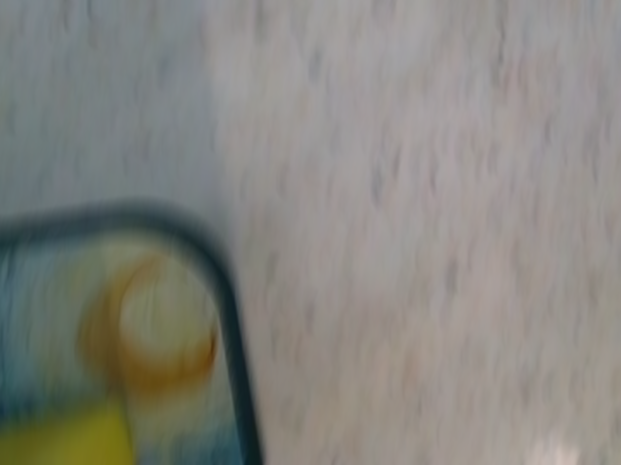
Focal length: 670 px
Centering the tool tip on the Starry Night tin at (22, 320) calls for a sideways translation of 8.8 cm left.
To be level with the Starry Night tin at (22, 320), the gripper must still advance 6.0 cm.
